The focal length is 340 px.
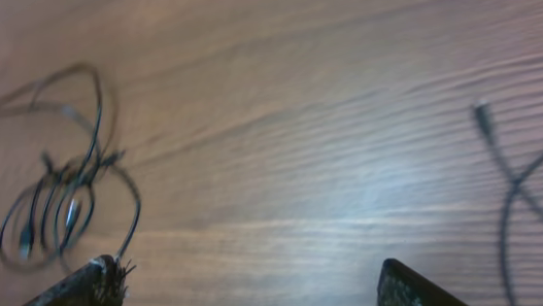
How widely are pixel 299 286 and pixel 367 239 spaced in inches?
3.19

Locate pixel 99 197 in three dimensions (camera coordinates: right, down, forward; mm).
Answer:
(-234, 60, 440)

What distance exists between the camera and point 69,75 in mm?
515

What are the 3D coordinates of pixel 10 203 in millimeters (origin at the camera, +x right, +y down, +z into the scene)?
(-408, 79, 498)

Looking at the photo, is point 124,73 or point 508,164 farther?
point 124,73

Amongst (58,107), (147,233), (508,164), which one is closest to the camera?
(508,164)

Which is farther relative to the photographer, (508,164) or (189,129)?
(189,129)

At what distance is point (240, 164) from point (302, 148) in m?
0.073

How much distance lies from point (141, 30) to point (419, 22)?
371 millimetres

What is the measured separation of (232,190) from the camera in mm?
376

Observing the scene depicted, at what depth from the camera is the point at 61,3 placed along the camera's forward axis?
0.535 meters

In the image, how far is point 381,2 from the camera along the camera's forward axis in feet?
1.196

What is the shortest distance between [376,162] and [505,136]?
0.109m

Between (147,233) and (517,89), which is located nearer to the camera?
(517,89)

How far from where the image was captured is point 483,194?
29.6 centimetres

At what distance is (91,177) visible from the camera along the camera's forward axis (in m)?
0.453

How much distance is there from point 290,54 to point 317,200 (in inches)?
6.74

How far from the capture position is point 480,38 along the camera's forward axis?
324mm

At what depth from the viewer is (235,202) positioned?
37.1 cm

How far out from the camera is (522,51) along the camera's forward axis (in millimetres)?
310

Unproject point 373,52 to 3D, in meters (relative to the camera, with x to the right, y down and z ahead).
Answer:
(0.107, -0.106, 0.356)

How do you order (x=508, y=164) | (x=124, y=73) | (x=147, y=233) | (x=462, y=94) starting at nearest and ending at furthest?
(x=508, y=164) → (x=462, y=94) → (x=147, y=233) → (x=124, y=73)

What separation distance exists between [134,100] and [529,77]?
0.445m
